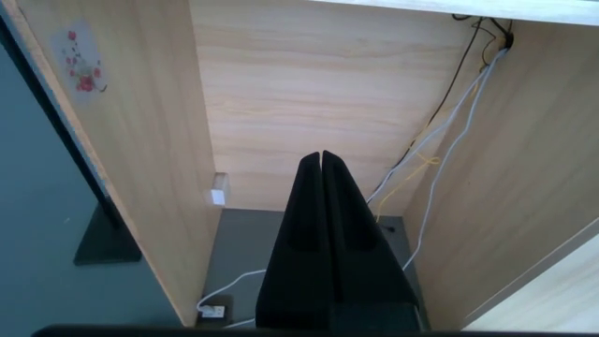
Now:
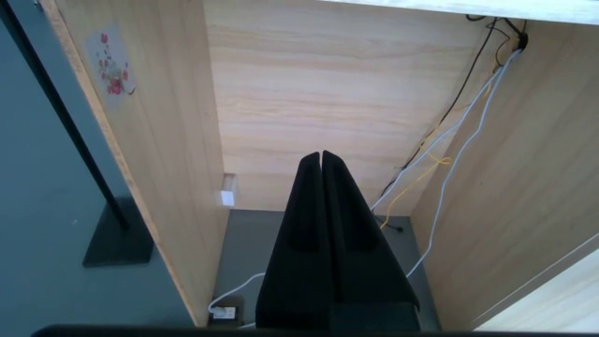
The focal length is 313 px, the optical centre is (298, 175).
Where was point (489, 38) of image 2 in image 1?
[475, 38]
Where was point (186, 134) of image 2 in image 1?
[170, 132]
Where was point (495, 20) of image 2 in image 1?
[481, 19]
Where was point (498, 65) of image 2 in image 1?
[484, 64]
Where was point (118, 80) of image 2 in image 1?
[88, 78]
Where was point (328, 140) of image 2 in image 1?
[318, 140]
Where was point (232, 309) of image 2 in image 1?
[221, 308]
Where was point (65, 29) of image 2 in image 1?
[25, 25]
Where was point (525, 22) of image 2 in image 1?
[511, 22]
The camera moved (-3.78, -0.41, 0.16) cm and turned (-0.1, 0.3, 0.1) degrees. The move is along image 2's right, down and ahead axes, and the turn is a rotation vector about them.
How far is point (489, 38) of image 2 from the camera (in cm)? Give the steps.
Match in image 1: (475, 38)
Lens distortion: small
Without the rotation = (475, 38) rotated by (0.1, -0.3, -0.1) degrees = (473, 37)
Shift in x = 473 − 489 = -16 px
Pixels from centre = 473 − 298 = 175 px
Depth = (focal length × move right − pixels from centre × move ahead) ÷ shift = (313 × (-3.78) − 175 × 0.16) ÷ (-16) = (-1183.14 − 28) ÷ (-16) = -1211.14 ÷ (-16) = 75.7 cm
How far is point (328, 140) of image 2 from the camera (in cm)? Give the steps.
Match in image 1: (318, 140)
Lens distortion: small
Without the rotation = (318, 140) rotated by (0.1, -0.3, -0.1) degrees = (316, 139)
Shift in x = 316 − 328 = -12 px
Pixels from centre = 316 − 298 = 18 px
Depth = (focal length × move right − pixels from centre × move ahead) ÷ shift = (313 × (-3.78) − 18 × 0.16) ÷ (-12) = (-1183.14 − 2.88) ÷ (-12) = -1186.02 ÷ (-12) = 98.8 cm
